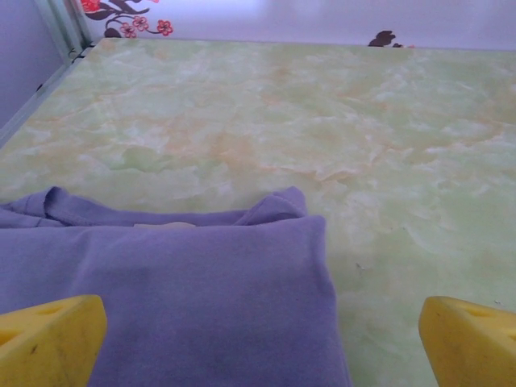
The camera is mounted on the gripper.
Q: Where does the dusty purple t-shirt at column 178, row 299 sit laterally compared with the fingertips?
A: left 0.035 m
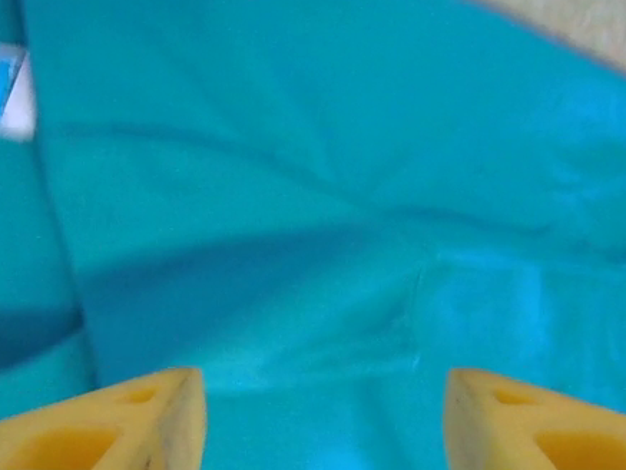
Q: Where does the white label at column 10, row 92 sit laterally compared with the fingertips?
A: left 0.096 m
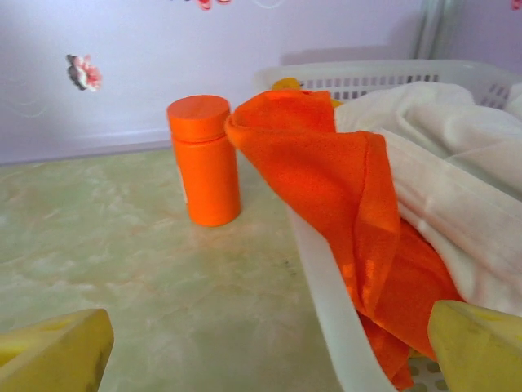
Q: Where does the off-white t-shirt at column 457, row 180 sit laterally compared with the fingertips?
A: right 0.104 m
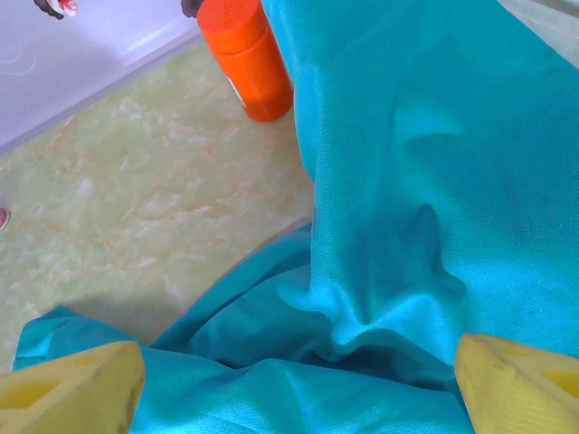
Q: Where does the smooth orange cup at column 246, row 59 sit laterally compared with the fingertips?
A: left 0.038 m
